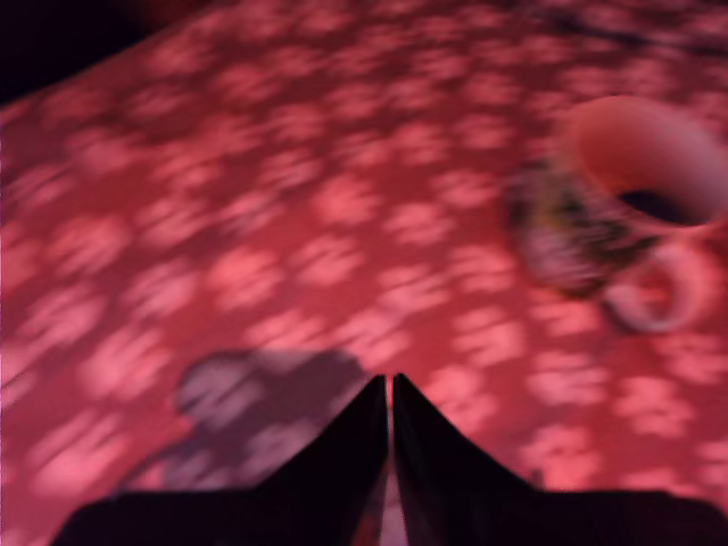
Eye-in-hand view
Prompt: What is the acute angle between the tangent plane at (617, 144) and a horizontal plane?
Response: 82°.

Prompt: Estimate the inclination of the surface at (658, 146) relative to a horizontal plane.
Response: 82°.

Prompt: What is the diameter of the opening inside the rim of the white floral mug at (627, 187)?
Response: 7.5 centimeters.

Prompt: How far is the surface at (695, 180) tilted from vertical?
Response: 7°.

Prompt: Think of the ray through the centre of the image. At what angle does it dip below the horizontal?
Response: 59°.

